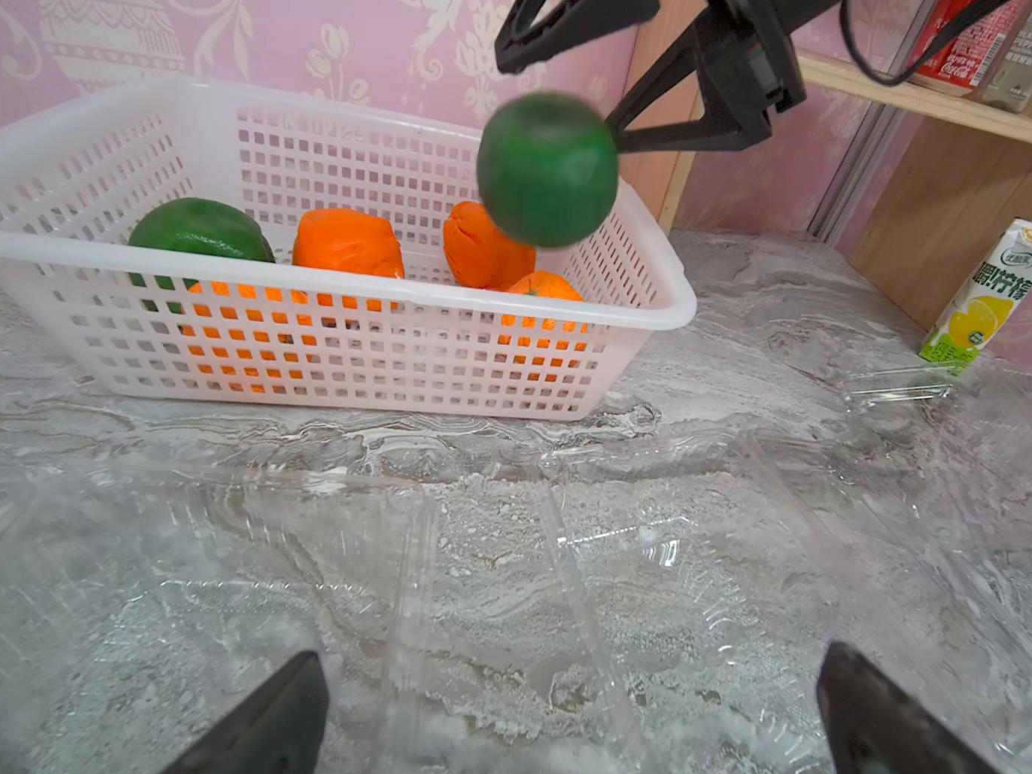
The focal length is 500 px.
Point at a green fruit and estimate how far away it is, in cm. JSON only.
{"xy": [548, 162], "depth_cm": 22.7}
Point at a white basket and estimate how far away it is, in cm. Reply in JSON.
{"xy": [36, 199], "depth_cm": 24.1}
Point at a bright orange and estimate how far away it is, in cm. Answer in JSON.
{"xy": [488, 261], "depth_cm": 38.8}
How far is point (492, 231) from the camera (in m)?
0.390
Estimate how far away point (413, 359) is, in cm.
26.3
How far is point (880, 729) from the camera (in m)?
0.077
